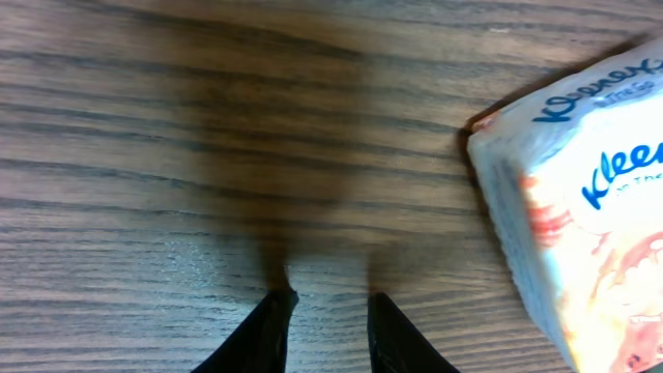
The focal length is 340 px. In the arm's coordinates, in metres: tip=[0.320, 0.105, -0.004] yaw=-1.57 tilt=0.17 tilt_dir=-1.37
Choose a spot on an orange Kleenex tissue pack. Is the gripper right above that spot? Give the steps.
Orange Kleenex tissue pack: pixel (567, 148)
Where the gripper would land: (326, 301)
Offset right in the image ~ 0.041 m
Offset up in the image ~ 0.051 m
Image right, in the arm's axes = (cos(yaw), sin(yaw)) = (cos(-1.57), sin(-1.57)) = (0.001, -1.000)
Image up, in the arm's axes = (-sin(yaw), cos(yaw)) = (1.000, 0.001)
Move = offset right * image right + offset up * image up = 0.041 * (0.001, -1.000) + 0.051 * (1.000, 0.001) = (0.051, -0.041) m
Target = tip + move = (0.320, 0.105) + (0.051, -0.041) = (0.371, 0.064) m
Distance to move = sqrt(0.051**2 + (-0.041)**2) = 0.065 m
Lined up (within 0.02 m)? 0.065 >= 0.02, so no
